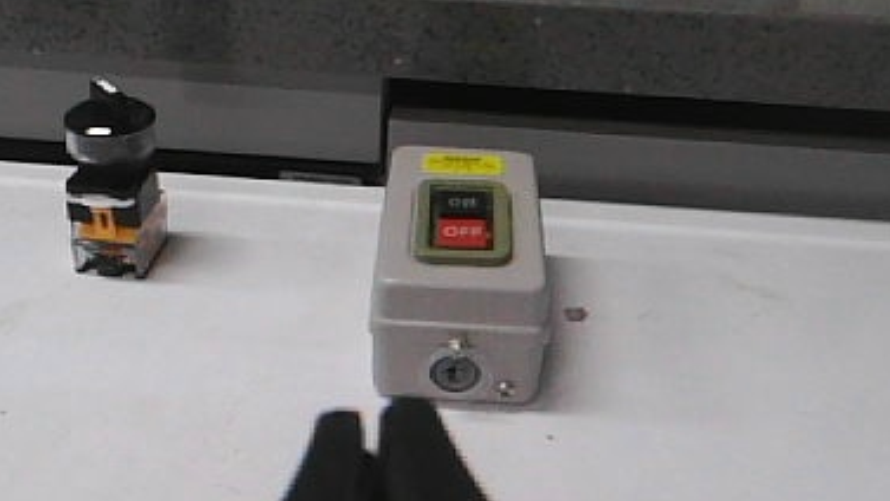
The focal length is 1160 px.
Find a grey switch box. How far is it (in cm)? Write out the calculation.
Position in the image: (459, 322)
Edge pixels: (376, 269), (545, 280)
Span in pixels = sqrt((545 - 376)^2 + (280 - 269)^2) = 169 px
Actual span: about 5.5 cm
Depth = focal length * actual span / span in pixels = 1160 * 5.5 / 169 = 37.8 cm
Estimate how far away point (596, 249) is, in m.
0.489
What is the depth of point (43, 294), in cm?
45.1
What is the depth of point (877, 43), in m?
0.467
